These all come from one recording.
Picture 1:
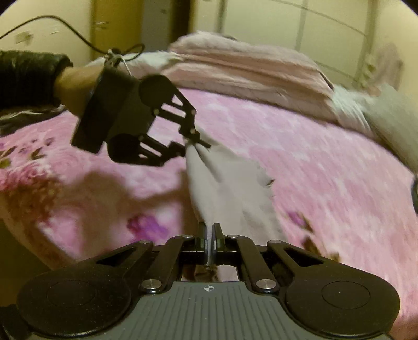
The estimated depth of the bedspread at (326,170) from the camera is 36cm.
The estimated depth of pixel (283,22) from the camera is 145cm.
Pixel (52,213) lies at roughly 22cm from the camera.
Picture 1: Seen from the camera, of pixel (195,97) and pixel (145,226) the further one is pixel (195,97).
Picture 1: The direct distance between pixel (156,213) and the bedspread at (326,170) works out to 34cm.
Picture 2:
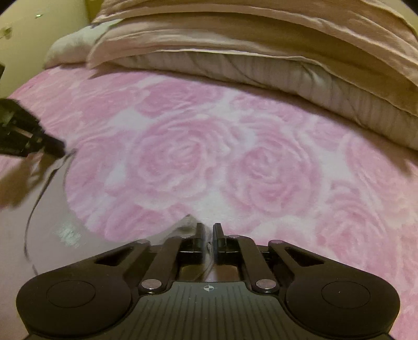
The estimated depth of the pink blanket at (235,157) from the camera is 23cm.
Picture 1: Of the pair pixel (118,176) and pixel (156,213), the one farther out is pixel (118,176).
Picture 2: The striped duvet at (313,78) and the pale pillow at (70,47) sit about 77cm from each other.
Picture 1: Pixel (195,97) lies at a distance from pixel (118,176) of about 51cm.
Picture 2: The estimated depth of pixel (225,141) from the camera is 25cm.
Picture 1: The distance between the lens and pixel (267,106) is 70cm.
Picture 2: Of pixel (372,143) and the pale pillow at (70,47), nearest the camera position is pixel (372,143).
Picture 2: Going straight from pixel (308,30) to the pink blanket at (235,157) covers 24cm.
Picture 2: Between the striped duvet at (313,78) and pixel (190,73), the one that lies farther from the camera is pixel (190,73).
